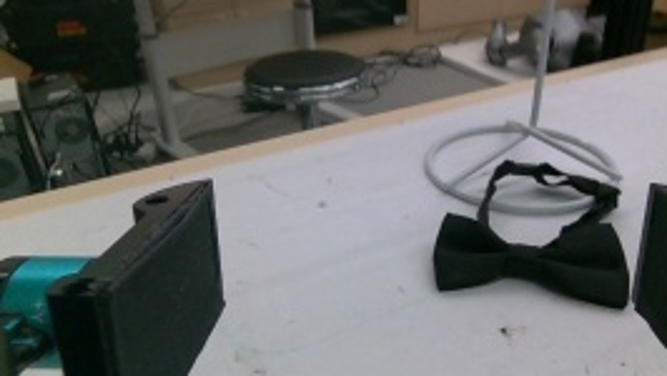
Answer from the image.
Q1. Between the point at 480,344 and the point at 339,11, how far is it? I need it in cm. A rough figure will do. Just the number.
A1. 278

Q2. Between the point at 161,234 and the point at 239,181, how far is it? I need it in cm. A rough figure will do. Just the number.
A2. 33

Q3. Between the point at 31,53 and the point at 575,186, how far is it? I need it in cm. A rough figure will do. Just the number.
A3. 274

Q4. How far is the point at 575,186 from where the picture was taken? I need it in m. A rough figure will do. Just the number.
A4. 0.35

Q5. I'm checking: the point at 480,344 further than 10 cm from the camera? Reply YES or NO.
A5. YES

